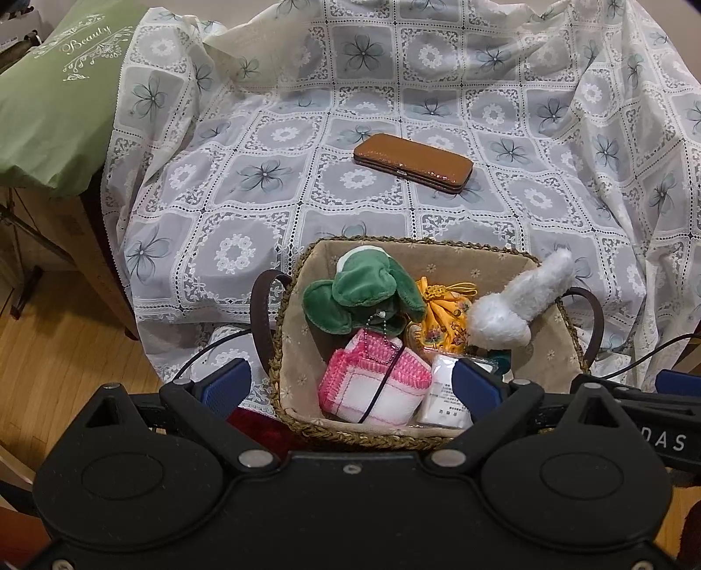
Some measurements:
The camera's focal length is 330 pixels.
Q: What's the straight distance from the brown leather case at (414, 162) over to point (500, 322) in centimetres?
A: 24.2 cm.
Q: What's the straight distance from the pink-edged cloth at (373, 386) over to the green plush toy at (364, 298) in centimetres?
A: 6.6 cm.
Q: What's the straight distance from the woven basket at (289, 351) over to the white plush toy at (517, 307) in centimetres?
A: 17.5 cm.
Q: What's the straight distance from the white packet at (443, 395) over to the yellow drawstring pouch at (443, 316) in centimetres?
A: 7.2 cm.
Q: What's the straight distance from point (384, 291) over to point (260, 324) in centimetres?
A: 8.6 cm.
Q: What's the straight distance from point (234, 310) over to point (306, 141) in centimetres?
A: 28.1 cm.
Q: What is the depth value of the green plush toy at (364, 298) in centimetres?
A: 22.2 cm.
